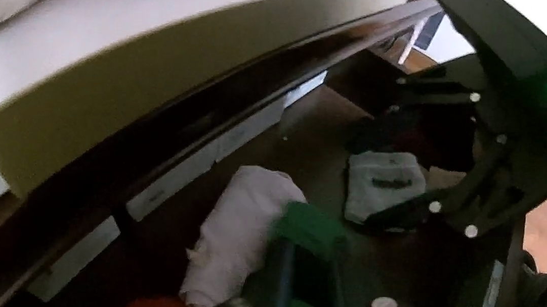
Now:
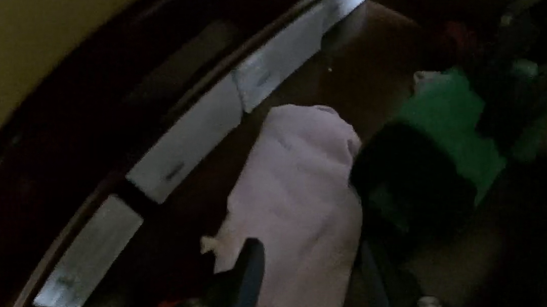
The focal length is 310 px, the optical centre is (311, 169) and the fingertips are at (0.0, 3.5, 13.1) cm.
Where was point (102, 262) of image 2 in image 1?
[79, 262]
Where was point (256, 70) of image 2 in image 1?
[231, 131]
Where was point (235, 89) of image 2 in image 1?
[213, 143]
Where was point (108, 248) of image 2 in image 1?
[87, 251]
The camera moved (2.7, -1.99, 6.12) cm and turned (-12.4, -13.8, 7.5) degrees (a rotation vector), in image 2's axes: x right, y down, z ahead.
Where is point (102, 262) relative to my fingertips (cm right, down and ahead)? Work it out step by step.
Same point in image 1: (79, 262)
Lens distortion: noticeable, but triangulation still works here
With the camera's turn undone = (79, 262) rotated by (12.4, 13.8, -7.5) degrees = (194, 205)
Shift in x = 194 − 102 = 92 px
Pixels from centre = 194 − 311 = -117 px
Depth = (focal length × move right − pixels from centre × move ahead) / shift = (310 × 2.7 − (-117) × 6.12) / 92 = (837 − (-716.04)) / 92 = 1553.04 / 92 = 16.9 cm
Right of the camera ≈ -14.2 cm
Down from the camera ≈ 6.4 cm
From the fingertips = (right, down, depth) − fingertips = (-14.2, 6.4, 16.9) − (0.0, 3.5, 13.1) = (-14.2, 2.9, 3.8) cm
If I closed now, would that point be between the fingertips? no
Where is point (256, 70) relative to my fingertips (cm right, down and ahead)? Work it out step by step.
Same point in image 1: (231, 131)
Lens distortion: small
With the camera's turn undone = (231, 131) rotated by (12.4, 13.8, -7.5) degrees = (297, 69)
Shift in x = 297 − 256 = 41 px
Pixels from centre = 297 − 311 = -14 px
Depth = (focal length × move right − pixels from centre × move ahead) / shift = (310 × 2.7 − (-14) × 6.12) / 41 = (837 − (-85.68)) / 41 = 922.68 / 41 = 22.5 cm
Right of the camera ≈ -4.2 cm
Down from the camera ≈ -7.5 cm
From the fingertips = (right, down, depth) − fingertips = (-4.2, -7.5, 22.5) − (0.0, 3.5, 13.1) = (-4.2, -11.0, 9.4) cm
If I closed now, would that point be between the fingertips? no
